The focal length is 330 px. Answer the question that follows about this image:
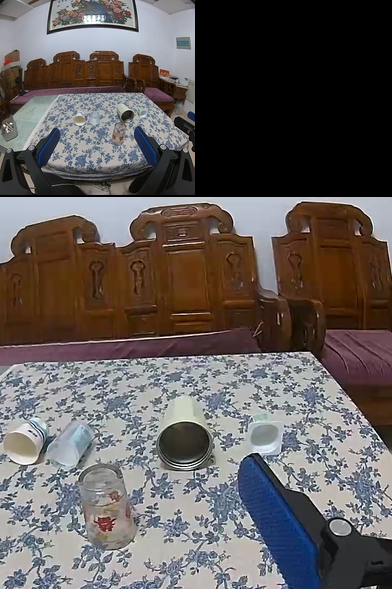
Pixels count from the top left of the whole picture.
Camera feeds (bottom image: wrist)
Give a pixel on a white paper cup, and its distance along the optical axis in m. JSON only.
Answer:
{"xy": [26, 441], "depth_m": 0.517}

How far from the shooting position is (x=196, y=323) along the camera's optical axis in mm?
1602

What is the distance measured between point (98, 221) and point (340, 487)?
5.342 ft

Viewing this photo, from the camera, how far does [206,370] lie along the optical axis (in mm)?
906

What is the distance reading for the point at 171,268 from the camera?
5.075ft

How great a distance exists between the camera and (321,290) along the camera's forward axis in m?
1.556

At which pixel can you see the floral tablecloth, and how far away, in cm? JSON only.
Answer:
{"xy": [161, 566], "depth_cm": 36.4}

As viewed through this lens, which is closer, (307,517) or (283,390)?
(307,517)

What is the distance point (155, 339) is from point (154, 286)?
0.280 metres

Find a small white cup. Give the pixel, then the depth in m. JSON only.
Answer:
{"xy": [265, 433], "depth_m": 0.554}

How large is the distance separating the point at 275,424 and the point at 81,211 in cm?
154.1

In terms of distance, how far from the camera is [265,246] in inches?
60.99

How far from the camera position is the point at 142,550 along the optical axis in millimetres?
385

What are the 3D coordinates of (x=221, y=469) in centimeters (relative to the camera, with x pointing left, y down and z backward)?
(-4.6, 12.6, -53.6)

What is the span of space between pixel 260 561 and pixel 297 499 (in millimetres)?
328

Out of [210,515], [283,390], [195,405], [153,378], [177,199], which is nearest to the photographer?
[210,515]

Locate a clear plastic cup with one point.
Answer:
(71,443)

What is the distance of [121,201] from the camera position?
1451 millimetres

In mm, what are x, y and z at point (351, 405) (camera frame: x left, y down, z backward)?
(-368, 34, -700)

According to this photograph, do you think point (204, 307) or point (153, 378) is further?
point (204, 307)

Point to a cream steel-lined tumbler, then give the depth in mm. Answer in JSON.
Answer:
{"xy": [185, 437], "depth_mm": 544}

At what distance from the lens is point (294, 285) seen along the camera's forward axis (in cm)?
156.0
